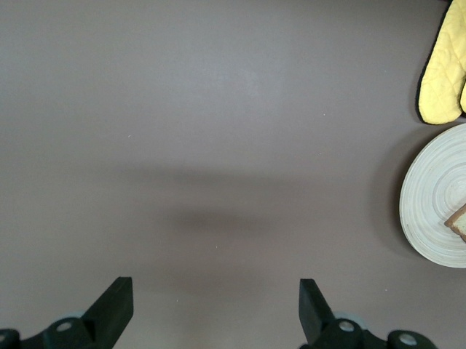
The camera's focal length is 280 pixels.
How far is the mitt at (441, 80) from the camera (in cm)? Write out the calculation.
Actual span ≈ 17.9 cm
Opposite edges: (441, 23), (441, 123)
Span in pixels = 123 - 23 = 100 px
Distance from the camera = focal length · actual span / span in pixels = 280 · 17.9 / 100 = 50.1 cm
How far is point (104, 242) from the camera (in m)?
0.568
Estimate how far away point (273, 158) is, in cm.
54.7
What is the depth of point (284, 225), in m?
0.576
